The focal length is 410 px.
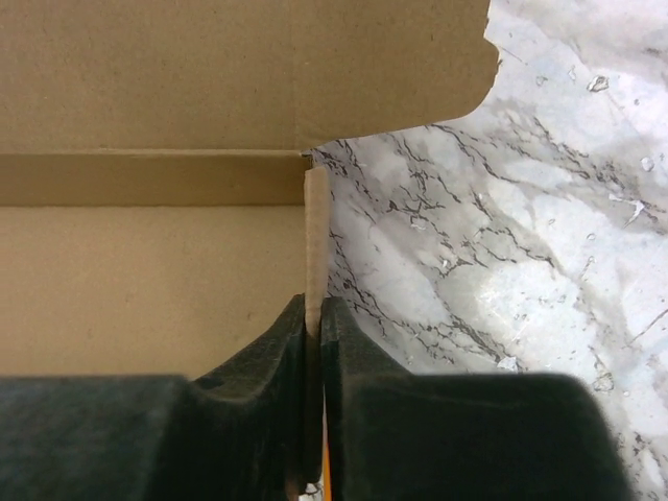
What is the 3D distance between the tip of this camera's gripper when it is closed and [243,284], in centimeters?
4.6

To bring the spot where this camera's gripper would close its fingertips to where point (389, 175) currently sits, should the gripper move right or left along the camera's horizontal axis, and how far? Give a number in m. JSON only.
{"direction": "right", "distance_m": 0.033}

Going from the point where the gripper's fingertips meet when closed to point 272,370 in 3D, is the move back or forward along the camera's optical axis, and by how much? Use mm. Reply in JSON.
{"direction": "back", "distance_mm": 68}

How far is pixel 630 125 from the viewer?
18.1 cm

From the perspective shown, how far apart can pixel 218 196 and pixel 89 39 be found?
67mm

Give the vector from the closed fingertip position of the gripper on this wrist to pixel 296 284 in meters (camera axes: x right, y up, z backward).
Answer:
(-0.010, 0.004, -0.032)

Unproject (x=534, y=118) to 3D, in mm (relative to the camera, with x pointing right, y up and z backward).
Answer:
(91, 61, -187)

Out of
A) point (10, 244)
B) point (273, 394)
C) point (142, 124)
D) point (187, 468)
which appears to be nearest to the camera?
point (187, 468)

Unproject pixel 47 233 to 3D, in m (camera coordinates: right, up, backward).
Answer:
(-0.127, 0.008, -0.179)

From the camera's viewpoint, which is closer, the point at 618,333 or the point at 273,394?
the point at 273,394

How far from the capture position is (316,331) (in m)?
0.116

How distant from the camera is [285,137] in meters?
0.117

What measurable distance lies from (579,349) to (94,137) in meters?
0.212

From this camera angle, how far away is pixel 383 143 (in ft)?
0.645

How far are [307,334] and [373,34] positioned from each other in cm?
8.2

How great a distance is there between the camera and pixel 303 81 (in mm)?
111

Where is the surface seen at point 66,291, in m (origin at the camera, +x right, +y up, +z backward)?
(-0.119, -0.017, -0.180)

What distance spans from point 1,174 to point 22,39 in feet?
0.163

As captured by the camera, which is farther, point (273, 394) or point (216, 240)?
point (216, 240)

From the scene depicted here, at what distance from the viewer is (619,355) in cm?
18.7

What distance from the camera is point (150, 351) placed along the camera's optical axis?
180 mm

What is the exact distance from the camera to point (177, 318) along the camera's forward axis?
0.180m

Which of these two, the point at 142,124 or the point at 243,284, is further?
the point at 243,284

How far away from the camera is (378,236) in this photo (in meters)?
0.199

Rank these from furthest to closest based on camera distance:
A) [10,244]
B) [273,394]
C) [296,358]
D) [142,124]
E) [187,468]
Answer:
[10,244] > [142,124] > [296,358] > [273,394] > [187,468]

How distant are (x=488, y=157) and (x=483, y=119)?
0.058 ft

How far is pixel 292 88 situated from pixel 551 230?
0.139 metres
